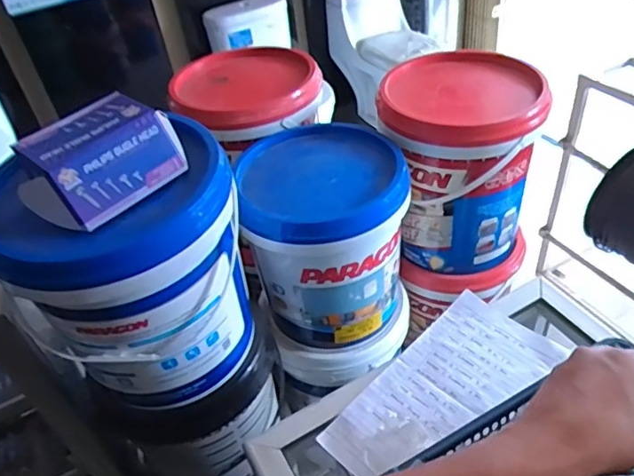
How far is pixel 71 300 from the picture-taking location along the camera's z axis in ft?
1.972

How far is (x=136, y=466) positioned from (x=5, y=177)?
564 millimetres

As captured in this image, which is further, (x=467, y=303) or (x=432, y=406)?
(x=467, y=303)

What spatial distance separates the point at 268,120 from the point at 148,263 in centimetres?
52.6

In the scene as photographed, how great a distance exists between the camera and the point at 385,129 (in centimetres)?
100.5

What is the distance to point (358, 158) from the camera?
3.082 ft

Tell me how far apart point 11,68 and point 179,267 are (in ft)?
4.180

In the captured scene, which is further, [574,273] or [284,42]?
[284,42]

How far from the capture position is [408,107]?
98.0cm

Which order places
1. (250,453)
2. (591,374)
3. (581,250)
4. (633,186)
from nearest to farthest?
(591,374) → (250,453) → (633,186) → (581,250)

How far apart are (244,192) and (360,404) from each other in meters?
0.434

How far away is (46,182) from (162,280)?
155 millimetres

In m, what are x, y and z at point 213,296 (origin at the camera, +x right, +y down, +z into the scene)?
(-0.132, 0.074, 0.696)

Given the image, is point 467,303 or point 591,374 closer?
point 591,374

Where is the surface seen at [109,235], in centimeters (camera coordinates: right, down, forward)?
(-22.9, -0.2, 60.7)

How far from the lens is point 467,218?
3.534 feet

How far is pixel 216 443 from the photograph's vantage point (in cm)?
87.3

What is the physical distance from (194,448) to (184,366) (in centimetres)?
20.5

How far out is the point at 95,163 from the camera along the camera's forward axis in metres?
0.588

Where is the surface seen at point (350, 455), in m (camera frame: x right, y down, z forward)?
(0.031, 0.203, 0.505)

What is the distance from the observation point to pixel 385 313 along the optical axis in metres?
1.021

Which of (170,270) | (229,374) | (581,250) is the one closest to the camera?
(170,270)

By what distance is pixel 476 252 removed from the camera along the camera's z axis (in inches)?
43.05
